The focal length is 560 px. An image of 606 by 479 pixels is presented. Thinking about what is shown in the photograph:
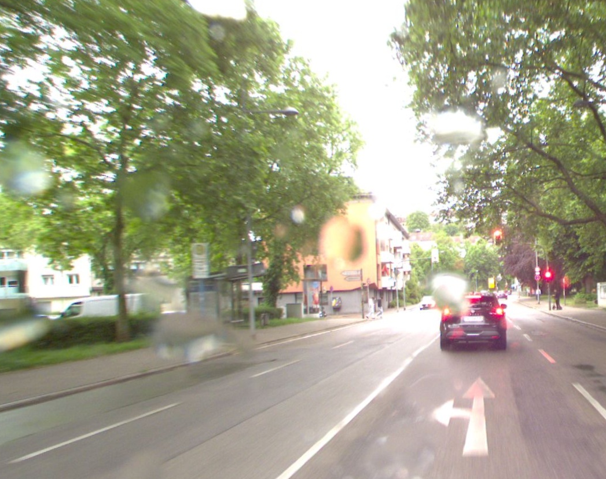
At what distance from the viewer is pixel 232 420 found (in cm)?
775

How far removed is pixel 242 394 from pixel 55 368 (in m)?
8.17

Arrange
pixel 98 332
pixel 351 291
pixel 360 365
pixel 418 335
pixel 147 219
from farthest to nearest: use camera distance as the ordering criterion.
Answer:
1. pixel 351 291
2. pixel 147 219
3. pixel 98 332
4. pixel 418 335
5. pixel 360 365

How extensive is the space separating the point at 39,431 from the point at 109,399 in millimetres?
2668

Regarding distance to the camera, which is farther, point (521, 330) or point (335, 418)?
point (521, 330)

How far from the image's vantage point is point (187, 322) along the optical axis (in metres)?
26.9

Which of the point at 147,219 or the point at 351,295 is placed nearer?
the point at 147,219

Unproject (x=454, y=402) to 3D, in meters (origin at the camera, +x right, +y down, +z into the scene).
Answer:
(2.10, 2.25, 7.51)

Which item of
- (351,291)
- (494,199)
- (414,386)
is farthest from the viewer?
(351,291)

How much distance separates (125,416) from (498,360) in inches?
290

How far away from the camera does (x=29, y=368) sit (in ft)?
54.7

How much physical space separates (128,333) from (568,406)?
19800mm

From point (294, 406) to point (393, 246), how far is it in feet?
223

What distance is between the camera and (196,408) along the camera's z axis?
9.10 m

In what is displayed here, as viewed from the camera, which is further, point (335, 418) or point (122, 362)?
point (122, 362)

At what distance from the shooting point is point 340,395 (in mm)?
8757

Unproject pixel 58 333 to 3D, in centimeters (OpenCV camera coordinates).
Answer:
(-782, 329, 2248)

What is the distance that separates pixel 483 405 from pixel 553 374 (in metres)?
3.33

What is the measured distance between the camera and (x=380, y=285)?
200 ft

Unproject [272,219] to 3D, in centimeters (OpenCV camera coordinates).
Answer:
(-135, -114, 3629)

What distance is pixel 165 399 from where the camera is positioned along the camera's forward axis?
10372mm

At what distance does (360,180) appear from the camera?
3807cm

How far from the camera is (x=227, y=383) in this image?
11.9 meters
